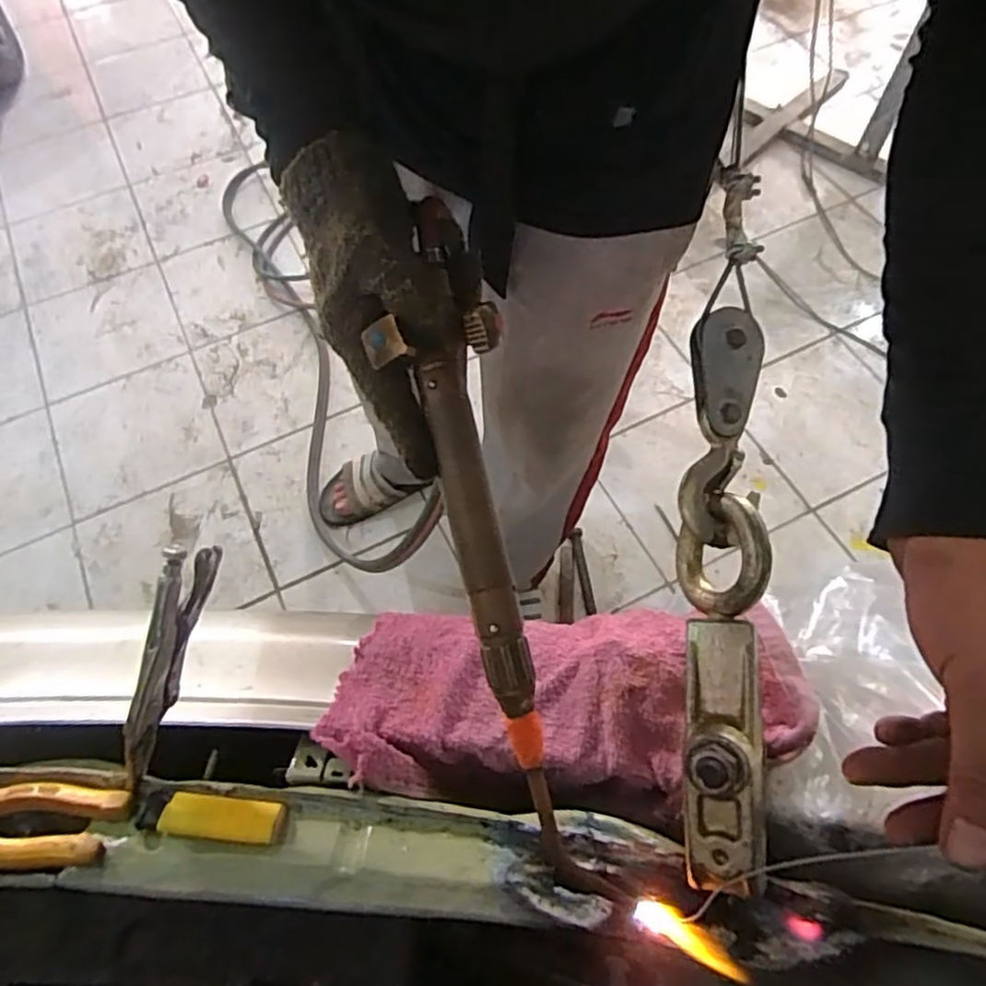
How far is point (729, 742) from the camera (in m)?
0.339
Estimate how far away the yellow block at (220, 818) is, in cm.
39.5
